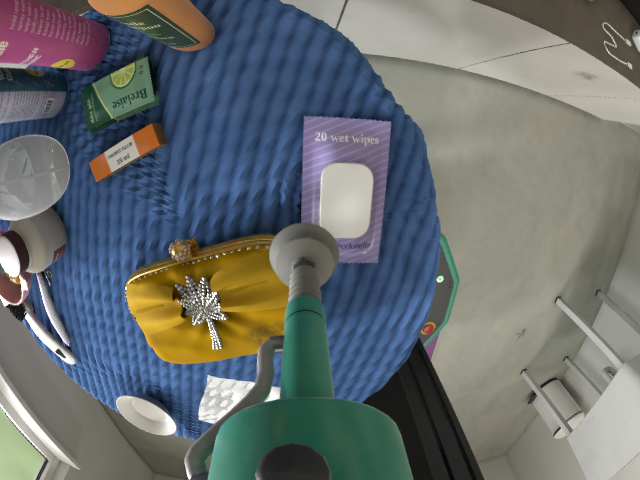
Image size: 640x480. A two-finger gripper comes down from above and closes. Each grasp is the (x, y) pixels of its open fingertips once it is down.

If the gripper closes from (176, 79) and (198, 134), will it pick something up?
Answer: No

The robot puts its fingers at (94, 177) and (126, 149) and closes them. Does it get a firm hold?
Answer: No

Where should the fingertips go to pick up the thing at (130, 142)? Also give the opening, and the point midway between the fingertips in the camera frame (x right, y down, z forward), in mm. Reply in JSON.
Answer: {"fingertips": [[122, 131], [137, 172]], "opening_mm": 45, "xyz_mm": [-184, -85, 238]}

